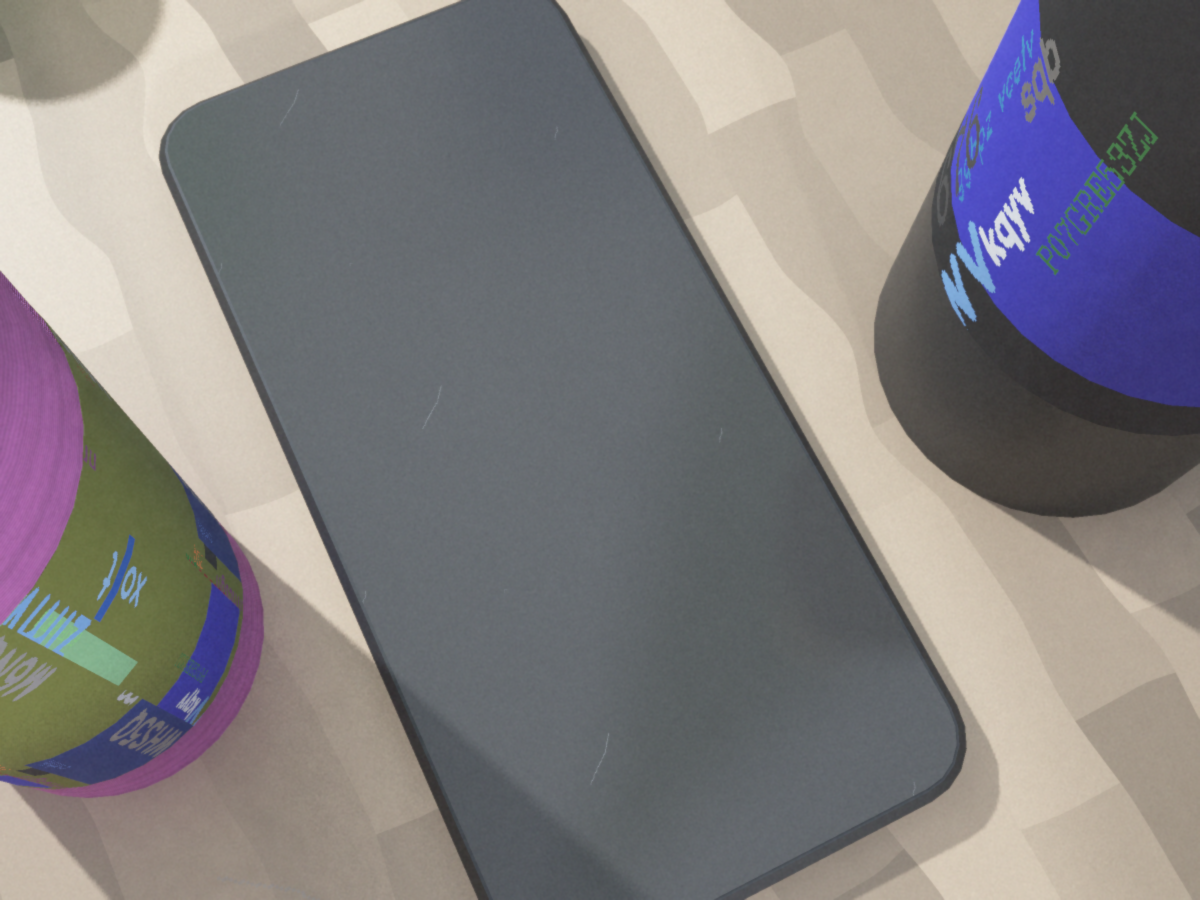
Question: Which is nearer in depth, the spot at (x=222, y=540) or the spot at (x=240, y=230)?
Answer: the spot at (x=222, y=540)

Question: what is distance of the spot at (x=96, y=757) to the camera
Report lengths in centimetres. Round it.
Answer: 18 cm

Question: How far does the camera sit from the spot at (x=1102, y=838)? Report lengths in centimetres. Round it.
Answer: 21 cm

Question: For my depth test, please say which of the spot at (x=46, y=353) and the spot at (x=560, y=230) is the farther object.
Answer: the spot at (x=560, y=230)

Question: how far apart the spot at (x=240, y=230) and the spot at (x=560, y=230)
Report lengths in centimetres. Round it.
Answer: 5 cm

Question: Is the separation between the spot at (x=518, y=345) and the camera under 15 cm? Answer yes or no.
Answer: no

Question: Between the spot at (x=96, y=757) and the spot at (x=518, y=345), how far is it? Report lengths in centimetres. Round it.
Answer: 9 cm

